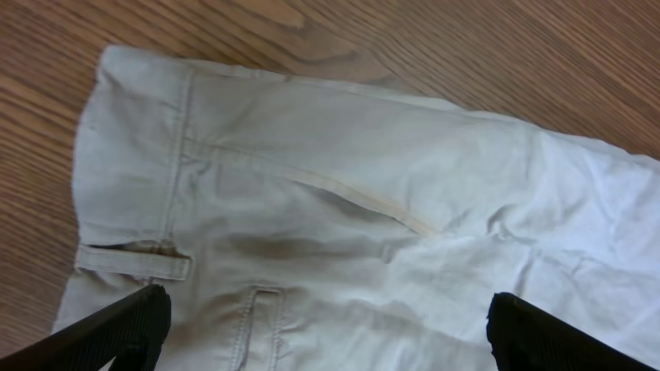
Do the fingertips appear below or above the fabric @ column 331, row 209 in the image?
below
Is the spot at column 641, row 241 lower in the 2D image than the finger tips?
no
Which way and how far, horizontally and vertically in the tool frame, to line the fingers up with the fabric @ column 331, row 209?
right by 0.1 centimeters and down by 4.2 centimeters
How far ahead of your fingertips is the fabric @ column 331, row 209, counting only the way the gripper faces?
approx. 12.7 centimeters
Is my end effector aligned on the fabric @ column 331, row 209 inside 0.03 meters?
no
